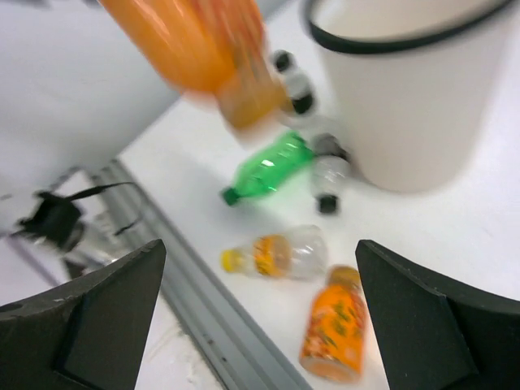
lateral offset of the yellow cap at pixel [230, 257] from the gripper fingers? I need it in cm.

4 centimetres left

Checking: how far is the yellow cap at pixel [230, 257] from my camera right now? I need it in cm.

roughly 44 centimetres

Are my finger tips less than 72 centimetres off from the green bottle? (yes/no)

yes

